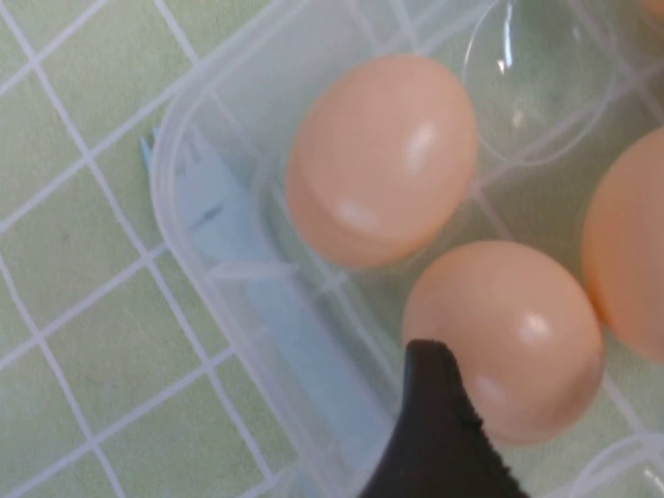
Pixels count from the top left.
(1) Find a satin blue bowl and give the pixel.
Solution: No satin blue bowl in view, so I can't say.
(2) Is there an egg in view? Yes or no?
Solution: yes
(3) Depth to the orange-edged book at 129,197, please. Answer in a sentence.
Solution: There isn't an orange-edged book in this view.
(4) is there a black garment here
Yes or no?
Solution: no
